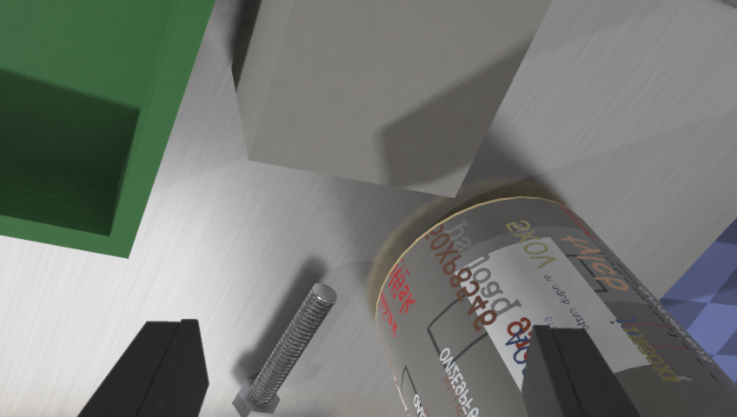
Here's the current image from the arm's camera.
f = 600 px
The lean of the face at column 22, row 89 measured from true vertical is 90 deg.
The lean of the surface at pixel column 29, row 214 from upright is 0 deg.
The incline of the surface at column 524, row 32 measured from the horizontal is 0 deg.
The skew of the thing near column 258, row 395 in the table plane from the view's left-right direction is 60 deg.
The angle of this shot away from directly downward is 38 deg.
